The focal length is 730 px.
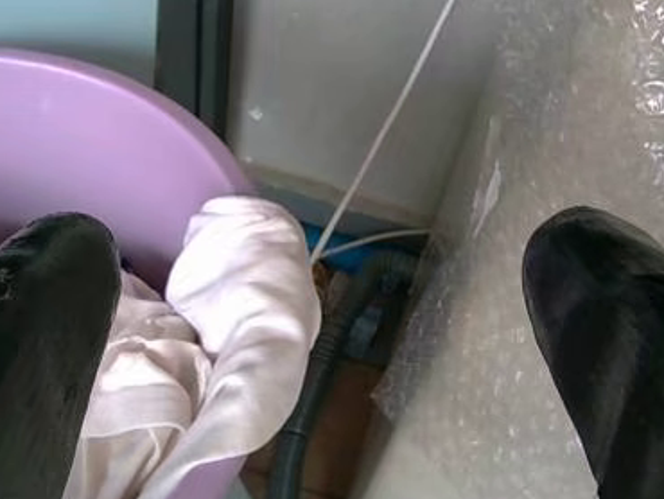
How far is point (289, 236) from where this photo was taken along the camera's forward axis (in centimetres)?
31.0

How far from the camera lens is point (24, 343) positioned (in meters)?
0.068

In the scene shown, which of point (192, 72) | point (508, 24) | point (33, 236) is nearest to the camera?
point (33, 236)

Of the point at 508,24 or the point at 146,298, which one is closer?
the point at 508,24

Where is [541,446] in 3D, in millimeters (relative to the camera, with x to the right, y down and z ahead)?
(89, 84, 322)

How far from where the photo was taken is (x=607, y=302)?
0.269 feet

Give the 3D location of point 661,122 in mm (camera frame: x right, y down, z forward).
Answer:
(102, -39, 229)

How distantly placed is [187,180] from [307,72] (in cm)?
56.9

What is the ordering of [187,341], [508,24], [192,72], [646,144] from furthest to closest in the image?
[192,72]
[187,341]
[508,24]
[646,144]

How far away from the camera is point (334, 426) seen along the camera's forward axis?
89.5 cm

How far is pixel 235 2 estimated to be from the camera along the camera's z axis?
0.856 meters

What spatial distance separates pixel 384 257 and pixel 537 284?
851mm

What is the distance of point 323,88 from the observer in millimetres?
906

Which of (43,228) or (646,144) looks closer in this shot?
(43,228)

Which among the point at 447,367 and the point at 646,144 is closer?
the point at 646,144

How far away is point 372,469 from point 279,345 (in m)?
0.300

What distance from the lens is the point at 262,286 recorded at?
0.288 m

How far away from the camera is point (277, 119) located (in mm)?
948

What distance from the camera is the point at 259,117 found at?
95.2 cm

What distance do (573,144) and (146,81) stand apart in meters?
0.320

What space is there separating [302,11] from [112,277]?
31.32 inches

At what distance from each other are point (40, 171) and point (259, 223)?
0.574 feet

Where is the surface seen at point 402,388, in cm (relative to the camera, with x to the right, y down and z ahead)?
(3.8, 7.5, 39.9)
